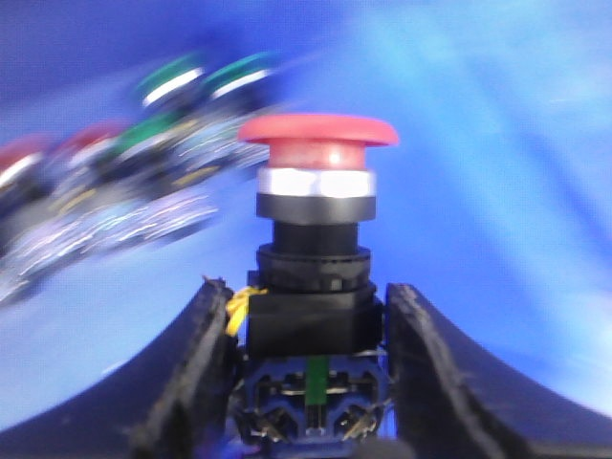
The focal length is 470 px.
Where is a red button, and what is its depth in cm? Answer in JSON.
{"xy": [317, 134], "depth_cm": 10.1}
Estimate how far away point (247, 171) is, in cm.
34.5
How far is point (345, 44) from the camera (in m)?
0.238
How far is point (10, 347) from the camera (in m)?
0.295
